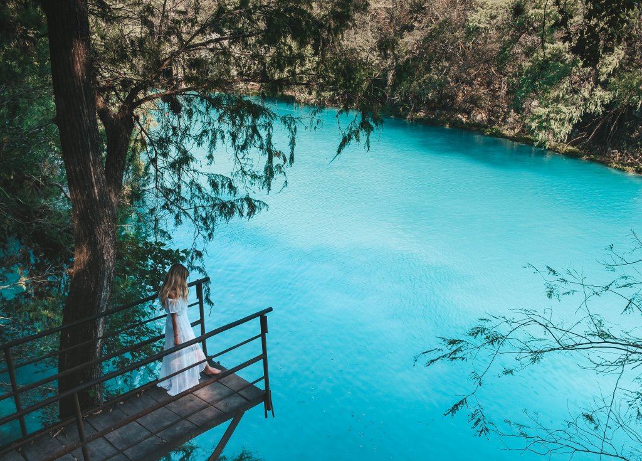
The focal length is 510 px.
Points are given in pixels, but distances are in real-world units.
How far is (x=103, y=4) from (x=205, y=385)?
13.2 feet

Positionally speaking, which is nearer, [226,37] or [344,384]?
[226,37]

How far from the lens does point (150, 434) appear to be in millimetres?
3025

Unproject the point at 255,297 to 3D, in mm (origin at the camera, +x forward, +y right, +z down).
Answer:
(9906, -1272, 1302)

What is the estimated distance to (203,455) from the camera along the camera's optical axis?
6.52 m

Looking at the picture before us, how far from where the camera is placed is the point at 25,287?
620cm

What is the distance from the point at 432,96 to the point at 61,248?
19449 millimetres

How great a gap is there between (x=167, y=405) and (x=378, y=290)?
7087 mm

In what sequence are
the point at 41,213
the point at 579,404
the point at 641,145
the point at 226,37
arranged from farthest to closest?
the point at 641,145 > the point at 579,404 > the point at 41,213 > the point at 226,37

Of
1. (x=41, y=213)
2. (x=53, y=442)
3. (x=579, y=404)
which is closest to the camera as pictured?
(x=53, y=442)

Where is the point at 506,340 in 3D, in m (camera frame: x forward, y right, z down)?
(8.82, 3.20, 1.91)

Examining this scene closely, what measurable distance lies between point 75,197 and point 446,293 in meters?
7.68

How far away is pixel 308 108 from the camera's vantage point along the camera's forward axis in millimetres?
6406

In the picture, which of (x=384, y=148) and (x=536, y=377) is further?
(x=384, y=148)

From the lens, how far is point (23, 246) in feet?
21.8

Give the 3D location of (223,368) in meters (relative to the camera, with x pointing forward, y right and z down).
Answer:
(4.10, -0.78, 1.11)

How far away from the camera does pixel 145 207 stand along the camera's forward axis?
7383 millimetres

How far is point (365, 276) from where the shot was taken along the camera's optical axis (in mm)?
10680

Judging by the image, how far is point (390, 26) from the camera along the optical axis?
684 inches

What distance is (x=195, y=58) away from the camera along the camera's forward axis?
198 inches

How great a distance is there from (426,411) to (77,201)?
5.60 meters

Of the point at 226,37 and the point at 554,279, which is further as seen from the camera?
the point at 554,279

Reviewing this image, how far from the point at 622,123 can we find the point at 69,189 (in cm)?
1803
